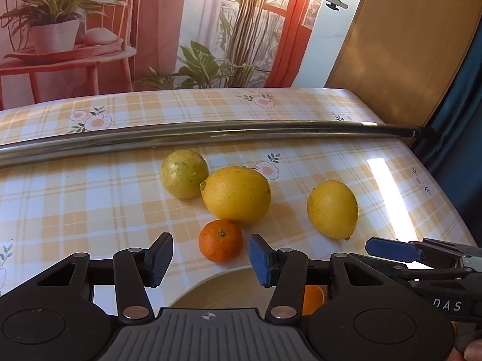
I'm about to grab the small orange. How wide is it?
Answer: The physical width of the small orange comes out to 38mm.
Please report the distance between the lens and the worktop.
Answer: From where the picture was taken, the worktop is about 222mm away.
